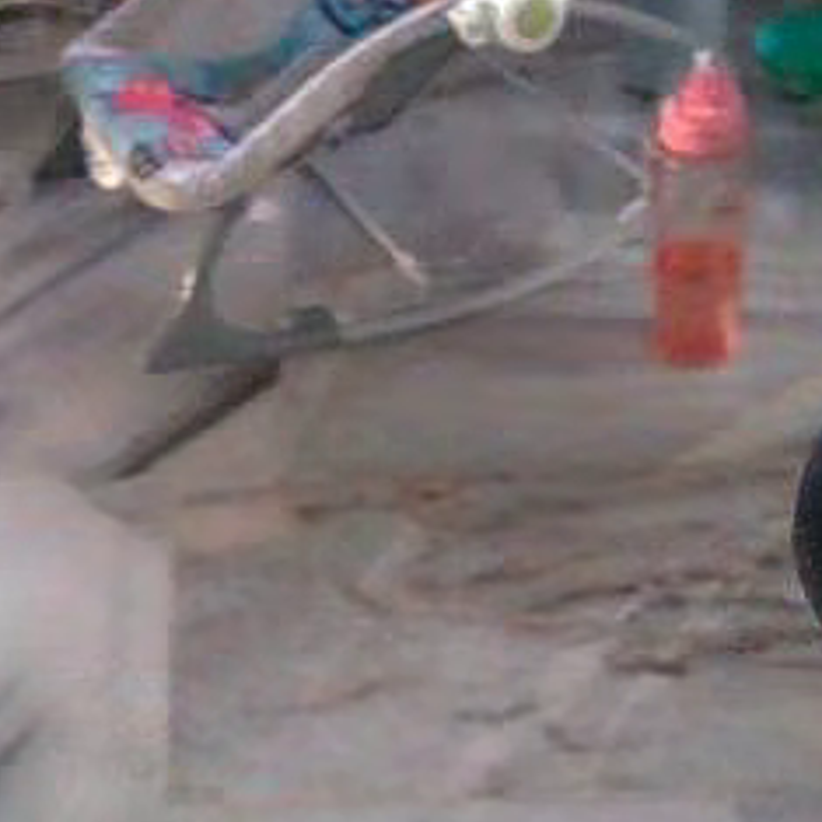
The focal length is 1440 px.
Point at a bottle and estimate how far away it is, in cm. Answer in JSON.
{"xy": [697, 211], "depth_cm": 115.6}
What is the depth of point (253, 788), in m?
0.98
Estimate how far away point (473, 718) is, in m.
1.00
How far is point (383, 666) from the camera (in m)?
1.05
